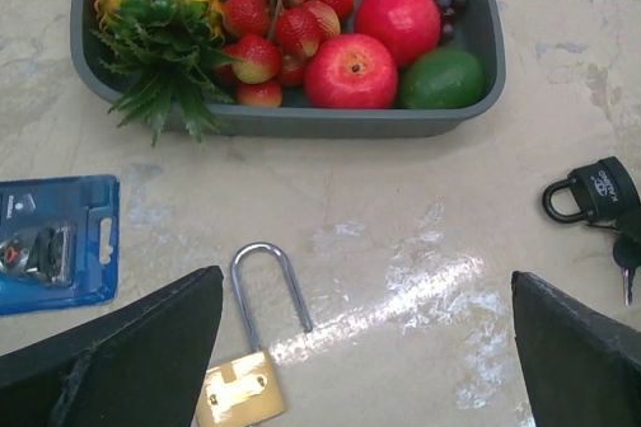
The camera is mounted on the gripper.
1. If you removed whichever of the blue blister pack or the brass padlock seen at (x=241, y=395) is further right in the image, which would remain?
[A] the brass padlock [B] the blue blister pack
[B]
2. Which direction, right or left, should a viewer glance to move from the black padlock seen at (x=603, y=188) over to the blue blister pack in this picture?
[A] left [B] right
[A]
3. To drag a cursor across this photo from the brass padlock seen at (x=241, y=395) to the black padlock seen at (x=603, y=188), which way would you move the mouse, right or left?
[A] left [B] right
[B]
